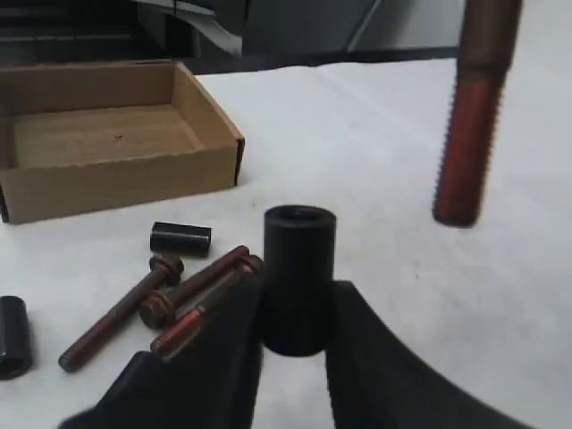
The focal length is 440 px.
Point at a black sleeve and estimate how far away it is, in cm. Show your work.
Position in the image: (298, 267)
Opposite edges: (295, 356), (299, 205)
Apparent size = √((299 - 295)² + (356 - 205)²) = 151 px
Real size ≈ 3.7 cm
Distance from the camera = focal length × real size / apparent size = 440 × 3.7 / 151 = 10.8 cm
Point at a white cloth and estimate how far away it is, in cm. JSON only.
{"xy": [375, 135], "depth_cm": 44.5}
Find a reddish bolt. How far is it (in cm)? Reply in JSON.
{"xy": [474, 116], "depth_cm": 8.7}
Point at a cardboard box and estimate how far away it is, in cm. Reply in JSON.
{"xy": [116, 183], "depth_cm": 28.2}
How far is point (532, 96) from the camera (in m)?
0.613
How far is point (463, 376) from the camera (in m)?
0.226
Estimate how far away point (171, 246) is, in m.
0.261
